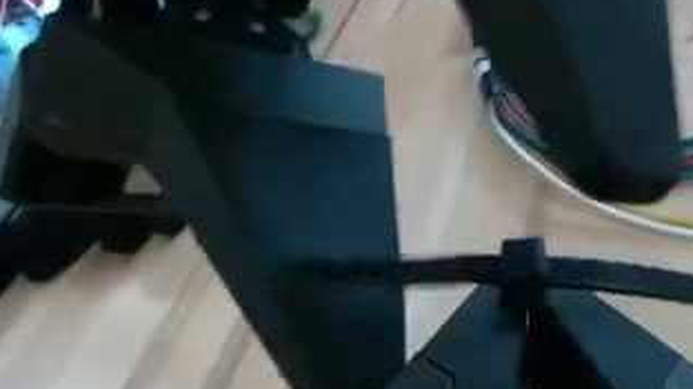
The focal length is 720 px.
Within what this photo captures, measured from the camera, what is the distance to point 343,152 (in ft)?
0.406

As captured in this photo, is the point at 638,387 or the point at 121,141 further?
the point at 121,141

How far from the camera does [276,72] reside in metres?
0.131

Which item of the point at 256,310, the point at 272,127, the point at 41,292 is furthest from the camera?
the point at 41,292

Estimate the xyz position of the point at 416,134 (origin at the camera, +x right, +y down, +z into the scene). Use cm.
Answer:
(3.4, -2.9, 34.3)

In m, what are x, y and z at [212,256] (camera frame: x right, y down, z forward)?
(-0.018, 0.008, 0.101)

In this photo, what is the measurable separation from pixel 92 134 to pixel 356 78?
48 millimetres

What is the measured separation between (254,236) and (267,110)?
0.095 feet

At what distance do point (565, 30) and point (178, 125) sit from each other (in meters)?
0.066

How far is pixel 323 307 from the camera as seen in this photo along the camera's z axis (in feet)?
0.319

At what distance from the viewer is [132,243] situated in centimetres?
38.9

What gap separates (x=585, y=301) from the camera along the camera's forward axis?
87 millimetres

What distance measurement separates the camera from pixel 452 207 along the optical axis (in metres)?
0.292

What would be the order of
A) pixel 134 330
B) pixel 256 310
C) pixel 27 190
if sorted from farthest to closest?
pixel 134 330, pixel 27 190, pixel 256 310

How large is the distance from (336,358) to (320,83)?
2.33 inches

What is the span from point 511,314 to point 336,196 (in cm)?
3.9

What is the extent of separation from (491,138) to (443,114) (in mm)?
38

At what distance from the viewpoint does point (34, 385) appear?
350mm

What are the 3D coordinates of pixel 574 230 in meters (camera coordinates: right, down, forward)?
(0.082, 0.013, 0.251)

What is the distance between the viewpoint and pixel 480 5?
0.203ft

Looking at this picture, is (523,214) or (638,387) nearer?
(638,387)

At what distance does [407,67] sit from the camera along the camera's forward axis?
1.279 feet

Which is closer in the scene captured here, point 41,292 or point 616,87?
point 616,87
